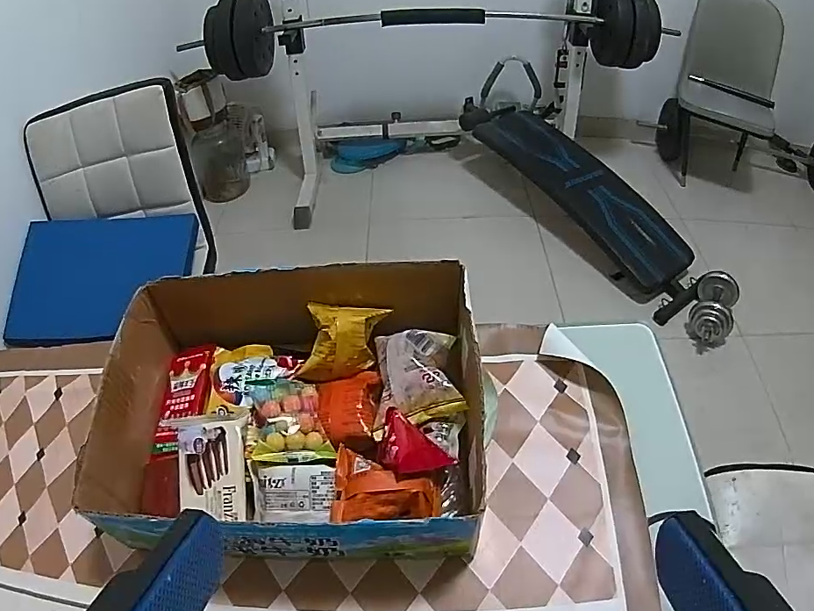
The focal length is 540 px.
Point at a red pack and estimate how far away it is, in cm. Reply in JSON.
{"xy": [189, 370], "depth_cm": 52.8}
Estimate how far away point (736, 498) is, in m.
0.752
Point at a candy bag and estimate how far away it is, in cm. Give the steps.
Location: (341, 354)
Endpoints: (338, 379), (349, 308)
Apparent size = sqrt((349 - 338)**2 + (379 - 308)**2) = 72 px
Physical size ~ 6.9 cm
Depth = focal length * physical size / apparent size = 540 * 6.9 / 72 = 51.8 cm
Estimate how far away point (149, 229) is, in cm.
100.1
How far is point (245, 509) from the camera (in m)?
0.415
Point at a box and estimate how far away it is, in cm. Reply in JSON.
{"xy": [229, 310], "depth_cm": 52.8}
